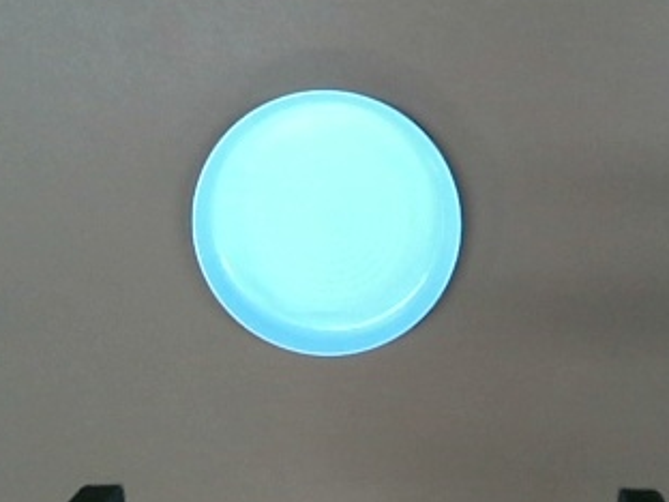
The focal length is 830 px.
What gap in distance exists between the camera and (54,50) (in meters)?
0.589

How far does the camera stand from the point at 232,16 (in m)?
0.573

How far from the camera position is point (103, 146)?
599mm

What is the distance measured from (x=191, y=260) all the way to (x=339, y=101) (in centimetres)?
15.6

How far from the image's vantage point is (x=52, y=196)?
0.609m

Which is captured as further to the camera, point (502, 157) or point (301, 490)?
point (301, 490)

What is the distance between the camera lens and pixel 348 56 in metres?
0.570

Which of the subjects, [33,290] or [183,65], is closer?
[183,65]

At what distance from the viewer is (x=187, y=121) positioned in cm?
59.0

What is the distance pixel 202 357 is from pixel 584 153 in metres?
0.311

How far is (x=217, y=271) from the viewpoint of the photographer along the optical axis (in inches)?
23.51

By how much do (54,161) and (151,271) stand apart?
10.1cm

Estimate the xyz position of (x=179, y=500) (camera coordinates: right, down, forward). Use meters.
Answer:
(-0.115, 0.187, 0.646)

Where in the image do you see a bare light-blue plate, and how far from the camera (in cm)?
(326,219), 58.9 cm

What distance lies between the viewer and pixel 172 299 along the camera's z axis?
616mm

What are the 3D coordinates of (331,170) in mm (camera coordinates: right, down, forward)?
(-1, -56, 582)

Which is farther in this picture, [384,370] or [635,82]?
[384,370]

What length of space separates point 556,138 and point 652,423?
22.5 cm
